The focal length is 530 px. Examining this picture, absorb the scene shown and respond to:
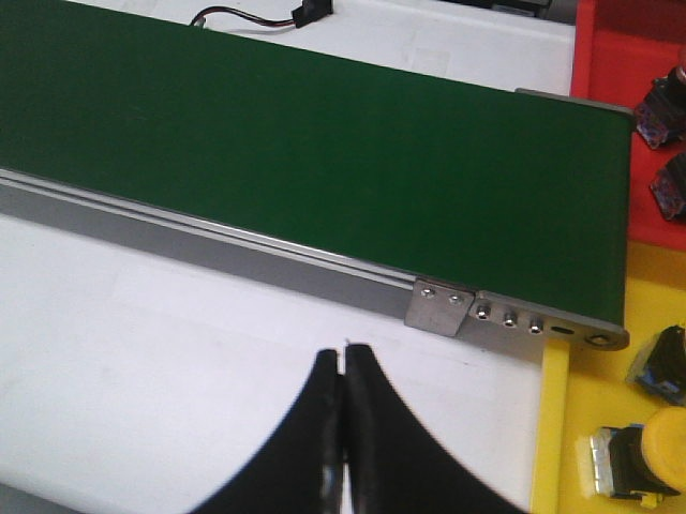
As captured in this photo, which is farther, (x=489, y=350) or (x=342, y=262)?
(x=489, y=350)

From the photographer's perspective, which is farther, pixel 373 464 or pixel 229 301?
pixel 229 301

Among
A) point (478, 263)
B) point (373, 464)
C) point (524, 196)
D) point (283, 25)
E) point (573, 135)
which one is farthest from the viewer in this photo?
point (283, 25)

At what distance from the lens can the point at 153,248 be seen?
380 mm

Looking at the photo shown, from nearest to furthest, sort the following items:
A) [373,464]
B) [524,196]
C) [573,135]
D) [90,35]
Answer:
[373,464]
[524,196]
[573,135]
[90,35]

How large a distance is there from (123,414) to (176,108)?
0.20 meters

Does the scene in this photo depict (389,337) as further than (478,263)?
Yes

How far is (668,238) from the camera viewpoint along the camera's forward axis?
0.34 metres

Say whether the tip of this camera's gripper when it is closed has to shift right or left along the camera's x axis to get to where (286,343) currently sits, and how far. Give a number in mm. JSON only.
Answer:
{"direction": "left", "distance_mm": 37}

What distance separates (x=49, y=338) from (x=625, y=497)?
0.35 m

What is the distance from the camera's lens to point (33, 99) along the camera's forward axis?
35.4 cm

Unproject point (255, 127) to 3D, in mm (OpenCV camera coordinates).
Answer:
(-54, -76, 342)

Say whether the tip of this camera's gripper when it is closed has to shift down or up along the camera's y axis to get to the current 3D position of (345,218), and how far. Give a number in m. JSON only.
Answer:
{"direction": "up", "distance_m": 0.047}

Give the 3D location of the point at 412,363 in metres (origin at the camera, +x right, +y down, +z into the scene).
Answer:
(0.047, 0.076, 0.338)

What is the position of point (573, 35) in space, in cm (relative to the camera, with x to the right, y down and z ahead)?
(21.3, -18.9, 48.3)

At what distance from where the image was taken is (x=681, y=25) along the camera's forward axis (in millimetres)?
465

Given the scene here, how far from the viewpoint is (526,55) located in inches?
18.49

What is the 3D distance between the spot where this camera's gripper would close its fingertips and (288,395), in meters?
0.22

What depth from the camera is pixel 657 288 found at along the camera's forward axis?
0.36m

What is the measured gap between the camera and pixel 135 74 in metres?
0.36

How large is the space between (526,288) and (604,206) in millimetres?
76

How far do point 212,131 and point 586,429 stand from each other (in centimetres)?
29.4

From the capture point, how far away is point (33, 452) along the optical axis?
313mm

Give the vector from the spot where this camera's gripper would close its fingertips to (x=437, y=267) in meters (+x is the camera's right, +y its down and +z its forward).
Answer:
(0.052, -0.019, 0.178)

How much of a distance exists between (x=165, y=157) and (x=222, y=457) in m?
0.18

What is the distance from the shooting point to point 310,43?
47.7 cm

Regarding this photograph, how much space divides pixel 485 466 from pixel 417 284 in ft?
0.38
